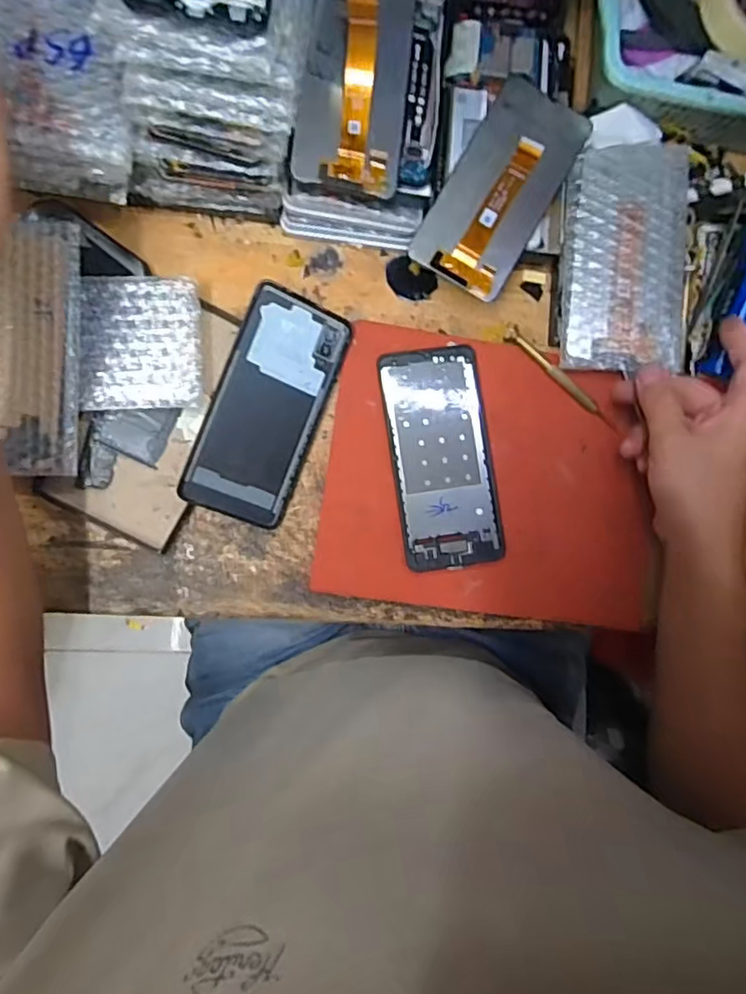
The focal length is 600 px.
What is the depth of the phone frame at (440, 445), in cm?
44.4
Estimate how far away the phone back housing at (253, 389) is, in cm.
42.7
